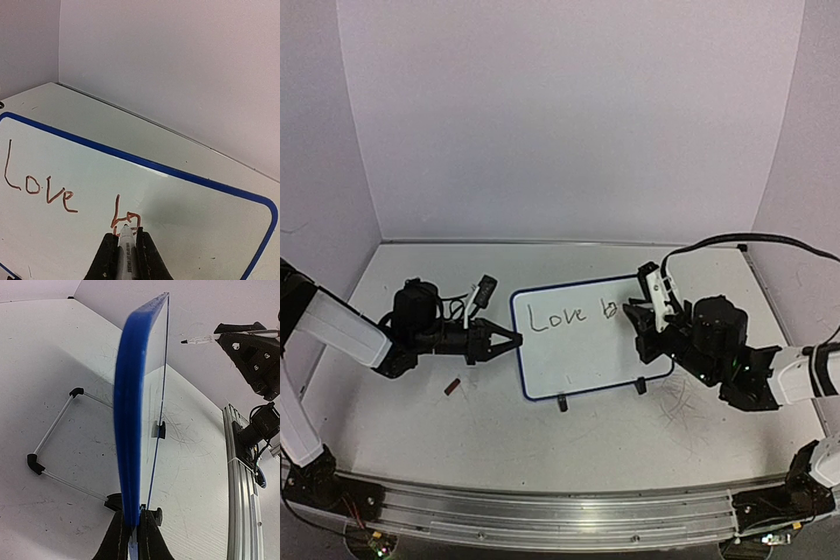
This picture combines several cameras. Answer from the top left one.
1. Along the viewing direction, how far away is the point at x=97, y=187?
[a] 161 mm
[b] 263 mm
a
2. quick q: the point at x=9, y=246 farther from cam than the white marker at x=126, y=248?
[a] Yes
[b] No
a
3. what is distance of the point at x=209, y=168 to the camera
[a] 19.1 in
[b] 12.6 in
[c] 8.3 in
a
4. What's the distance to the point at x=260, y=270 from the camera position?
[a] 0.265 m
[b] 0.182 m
a
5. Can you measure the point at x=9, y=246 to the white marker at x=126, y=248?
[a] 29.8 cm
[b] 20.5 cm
b
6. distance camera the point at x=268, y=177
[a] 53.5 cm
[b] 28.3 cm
a
